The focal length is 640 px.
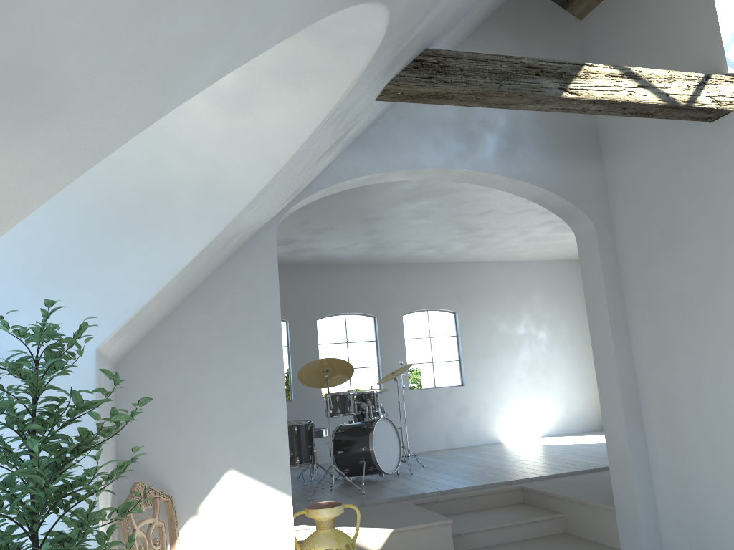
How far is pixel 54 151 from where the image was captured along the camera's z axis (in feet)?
2.93

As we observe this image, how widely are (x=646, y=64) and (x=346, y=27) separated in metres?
3.51

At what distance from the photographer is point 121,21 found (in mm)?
758

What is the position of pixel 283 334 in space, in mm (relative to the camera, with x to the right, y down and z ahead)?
(-1244, 881, 9472)

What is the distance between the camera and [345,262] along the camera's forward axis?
31.9ft

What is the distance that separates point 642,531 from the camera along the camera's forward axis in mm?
4694

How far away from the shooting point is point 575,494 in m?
5.58

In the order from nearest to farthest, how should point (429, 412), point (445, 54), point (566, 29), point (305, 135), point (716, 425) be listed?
point (305, 135)
point (445, 54)
point (716, 425)
point (566, 29)
point (429, 412)

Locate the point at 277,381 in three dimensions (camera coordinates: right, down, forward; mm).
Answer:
(-579, 685, 4091)

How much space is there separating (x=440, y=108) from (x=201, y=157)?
265 centimetres

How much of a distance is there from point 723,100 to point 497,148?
1.55 m

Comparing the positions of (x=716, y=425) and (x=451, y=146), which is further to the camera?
(x=451, y=146)

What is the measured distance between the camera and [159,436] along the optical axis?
3.82 metres

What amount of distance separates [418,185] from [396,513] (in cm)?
303

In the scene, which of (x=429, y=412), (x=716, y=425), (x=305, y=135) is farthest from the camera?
(x=429, y=412)

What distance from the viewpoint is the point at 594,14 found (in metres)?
5.29

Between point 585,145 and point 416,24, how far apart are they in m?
3.13

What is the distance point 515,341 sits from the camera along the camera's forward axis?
34.5 ft

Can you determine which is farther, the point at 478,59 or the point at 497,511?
the point at 497,511

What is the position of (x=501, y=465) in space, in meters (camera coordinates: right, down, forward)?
(1.59, 2.26, 7.54)

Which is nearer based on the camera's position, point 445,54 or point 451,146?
point 445,54

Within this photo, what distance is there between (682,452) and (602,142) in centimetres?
248

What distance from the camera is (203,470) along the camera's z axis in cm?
386
